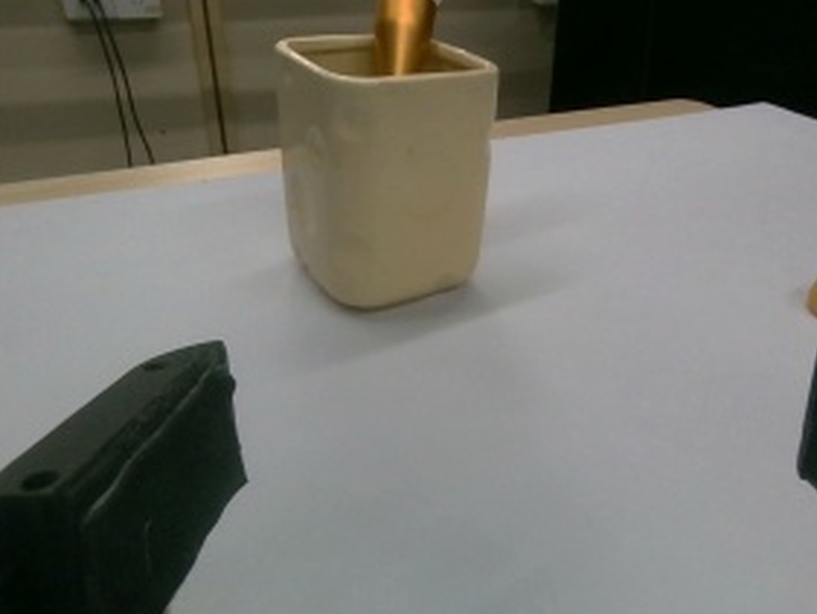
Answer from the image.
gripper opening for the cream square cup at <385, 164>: 9 cm
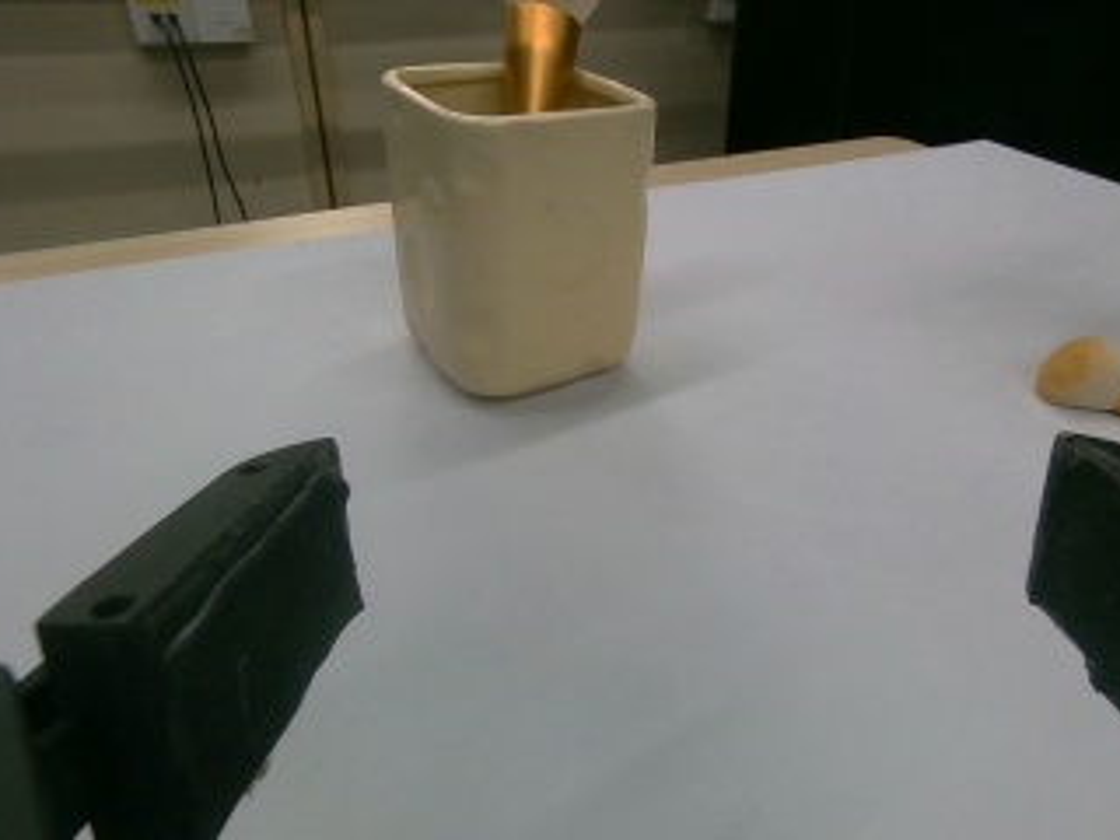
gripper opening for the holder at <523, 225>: 9 cm
